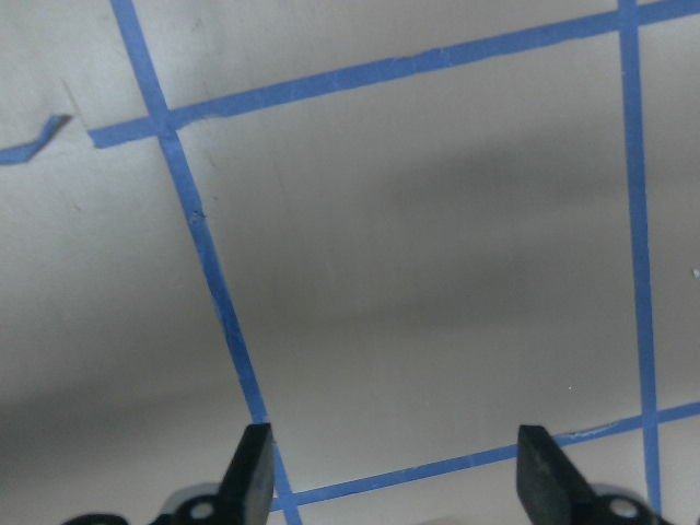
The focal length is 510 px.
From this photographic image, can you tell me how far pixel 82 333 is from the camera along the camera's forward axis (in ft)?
0.95

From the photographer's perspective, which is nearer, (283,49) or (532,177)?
(283,49)

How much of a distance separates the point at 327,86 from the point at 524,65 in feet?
0.33

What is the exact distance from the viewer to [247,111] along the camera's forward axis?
25.8cm

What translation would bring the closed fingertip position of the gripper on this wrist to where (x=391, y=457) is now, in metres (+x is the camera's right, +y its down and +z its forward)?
(0.012, 0.066, 0.163)

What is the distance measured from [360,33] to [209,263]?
0.14m

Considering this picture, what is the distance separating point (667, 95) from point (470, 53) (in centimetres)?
10.9

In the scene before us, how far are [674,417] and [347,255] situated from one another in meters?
0.24

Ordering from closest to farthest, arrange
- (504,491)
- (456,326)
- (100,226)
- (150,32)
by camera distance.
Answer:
1. (150,32)
2. (100,226)
3. (456,326)
4. (504,491)

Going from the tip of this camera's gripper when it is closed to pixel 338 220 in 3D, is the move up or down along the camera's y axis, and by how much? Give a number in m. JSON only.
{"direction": "up", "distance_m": 0.082}

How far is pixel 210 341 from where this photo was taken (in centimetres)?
29.4

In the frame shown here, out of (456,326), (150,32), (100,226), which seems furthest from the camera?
(456,326)

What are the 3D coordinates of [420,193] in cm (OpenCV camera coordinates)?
(3.7, -3.9, 27.5)

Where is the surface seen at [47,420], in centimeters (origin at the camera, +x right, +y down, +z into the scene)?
(-18.3, 9.4, 30.3)

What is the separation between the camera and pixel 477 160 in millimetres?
271

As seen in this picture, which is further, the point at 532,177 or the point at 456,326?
the point at 456,326

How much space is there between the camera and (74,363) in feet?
0.96

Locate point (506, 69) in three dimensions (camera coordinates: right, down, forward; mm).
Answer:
(78, -99, 258)

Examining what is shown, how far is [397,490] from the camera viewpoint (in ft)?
1.08

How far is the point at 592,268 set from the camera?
0.960 ft

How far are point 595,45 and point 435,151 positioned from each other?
9.5cm

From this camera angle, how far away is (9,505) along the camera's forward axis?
32.0 cm

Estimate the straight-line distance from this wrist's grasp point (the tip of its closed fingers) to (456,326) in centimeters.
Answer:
14.8

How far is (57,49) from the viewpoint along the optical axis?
0.24m

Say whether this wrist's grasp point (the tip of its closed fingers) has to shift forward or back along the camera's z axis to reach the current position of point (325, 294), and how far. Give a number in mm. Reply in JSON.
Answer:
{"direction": "forward", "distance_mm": 129}

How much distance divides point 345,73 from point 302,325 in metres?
0.14
